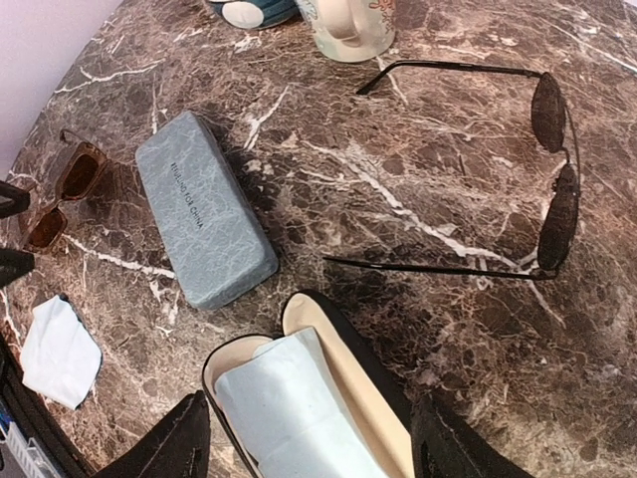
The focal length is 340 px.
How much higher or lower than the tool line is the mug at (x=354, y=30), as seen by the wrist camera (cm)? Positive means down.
-12.7
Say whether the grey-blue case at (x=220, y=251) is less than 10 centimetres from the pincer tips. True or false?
false
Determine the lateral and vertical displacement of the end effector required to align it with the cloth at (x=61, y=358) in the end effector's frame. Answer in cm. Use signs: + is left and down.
26.0, 14.4
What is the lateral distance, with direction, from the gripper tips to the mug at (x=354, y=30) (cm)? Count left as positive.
-2.9
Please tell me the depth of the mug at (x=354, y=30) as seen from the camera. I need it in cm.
19.3
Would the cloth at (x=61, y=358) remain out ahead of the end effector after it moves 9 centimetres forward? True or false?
true
